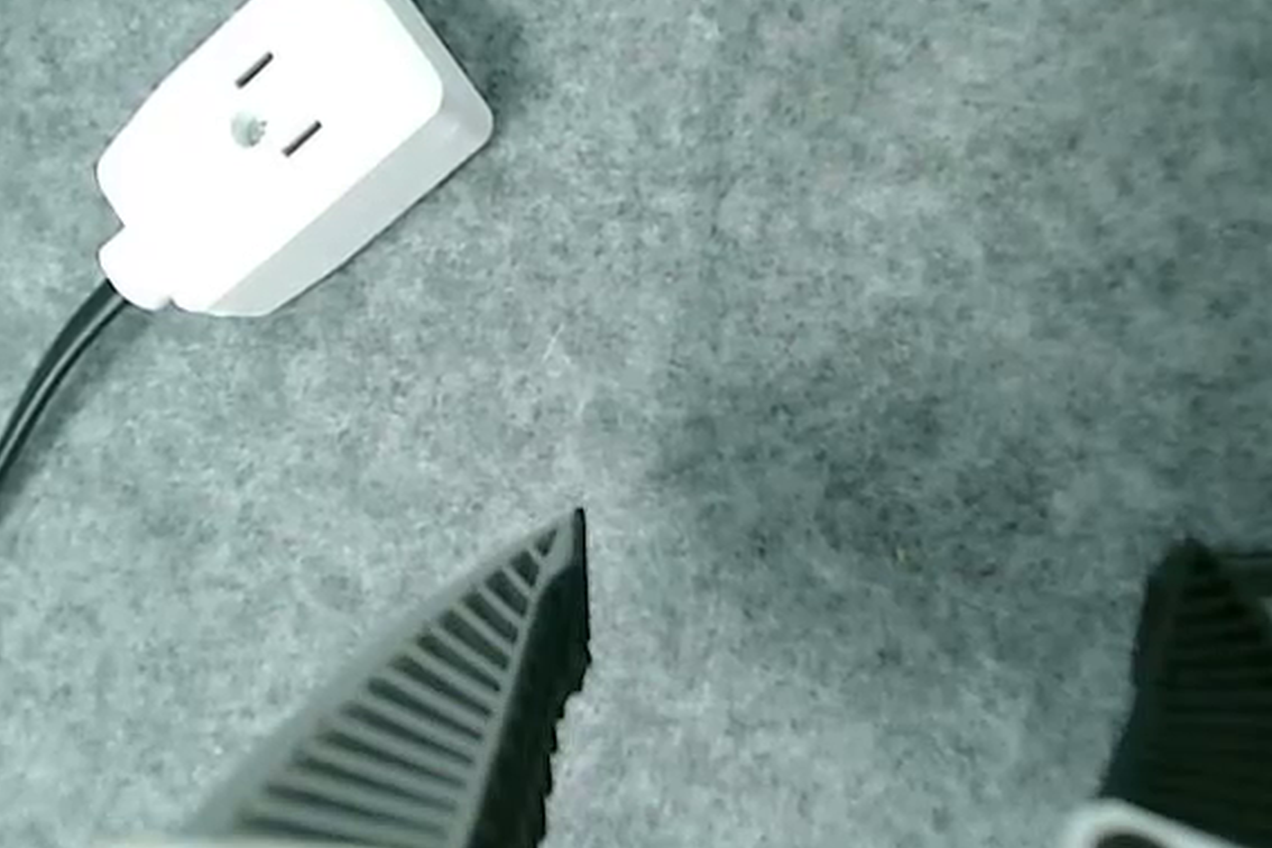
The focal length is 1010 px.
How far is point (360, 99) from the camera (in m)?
0.11
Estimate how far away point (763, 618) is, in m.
0.12
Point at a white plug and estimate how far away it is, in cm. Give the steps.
Location: (324, 111)
Endpoints: (113, 284), (425, 20)
Size in pixels = √((425 − 113)² + (284 − 20)²) = 409 px
Real size ≈ 4.8 cm
Distance from the camera = focal length × real size ÷ size in pixels = 1010 × 4.8 ÷ 409 = 11.9 cm
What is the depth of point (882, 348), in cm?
11.8
